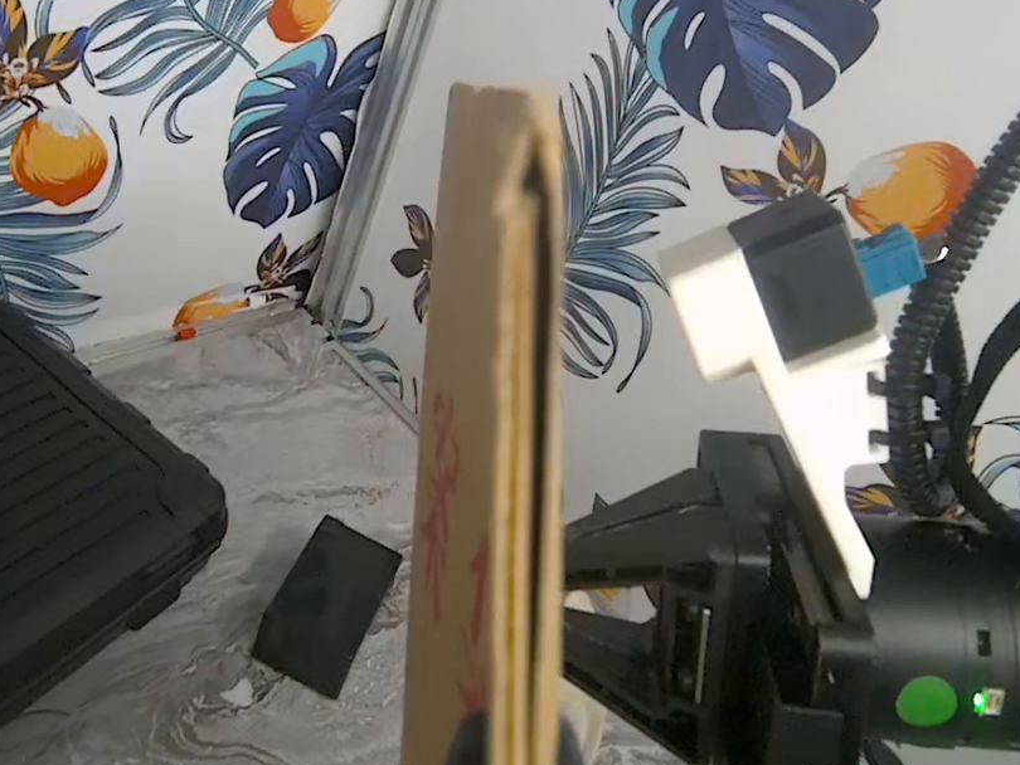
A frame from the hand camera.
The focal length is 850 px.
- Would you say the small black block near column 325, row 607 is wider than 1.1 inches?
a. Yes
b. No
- a. Yes
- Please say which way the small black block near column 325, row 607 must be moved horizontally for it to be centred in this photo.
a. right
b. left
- a. right
